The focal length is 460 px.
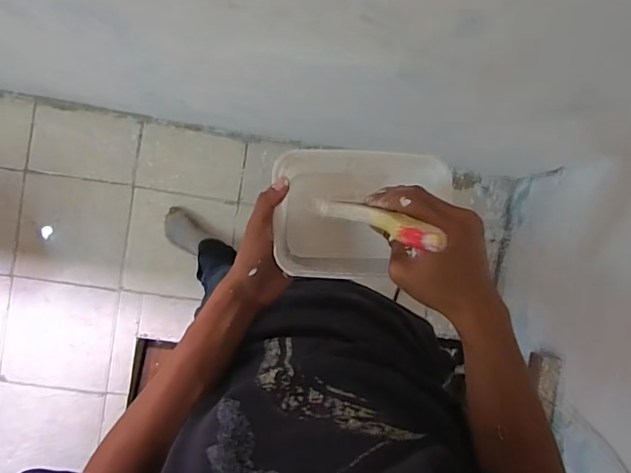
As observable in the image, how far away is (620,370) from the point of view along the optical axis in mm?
840

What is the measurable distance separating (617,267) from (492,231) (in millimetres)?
523

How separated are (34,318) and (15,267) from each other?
15.4cm

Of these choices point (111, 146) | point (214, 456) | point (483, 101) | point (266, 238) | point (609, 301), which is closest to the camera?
point (214, 456)

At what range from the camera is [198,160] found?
1.321 meters

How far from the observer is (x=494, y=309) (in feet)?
1.225

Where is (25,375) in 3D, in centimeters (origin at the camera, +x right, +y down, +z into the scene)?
(-82.2, 39.6, 130.6)

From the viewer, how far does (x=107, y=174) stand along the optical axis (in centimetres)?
131.2

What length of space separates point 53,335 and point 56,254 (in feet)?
0.764

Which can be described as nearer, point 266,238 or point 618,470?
point 266,238

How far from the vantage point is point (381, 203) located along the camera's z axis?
37.7cm

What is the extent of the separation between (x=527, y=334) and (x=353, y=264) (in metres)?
0.839

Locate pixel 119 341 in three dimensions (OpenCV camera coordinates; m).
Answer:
(-0.564, 0.302, 1.327)

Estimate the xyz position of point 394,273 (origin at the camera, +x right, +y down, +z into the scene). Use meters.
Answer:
(0.065, 0.030, 0.377)

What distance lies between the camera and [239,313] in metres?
0.445

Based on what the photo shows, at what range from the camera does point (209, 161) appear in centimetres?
132.5

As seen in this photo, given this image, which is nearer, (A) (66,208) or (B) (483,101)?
(B) (483,101)

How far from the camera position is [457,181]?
1355 mm

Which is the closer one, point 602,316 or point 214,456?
point 214,456

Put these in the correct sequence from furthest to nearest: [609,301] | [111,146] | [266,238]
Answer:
1. [111,146]
2. [609,301]
3. [266,238]

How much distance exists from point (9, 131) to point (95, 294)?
1.683ft

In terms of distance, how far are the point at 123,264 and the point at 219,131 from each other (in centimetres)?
47.1

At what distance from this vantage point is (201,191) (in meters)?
1.343
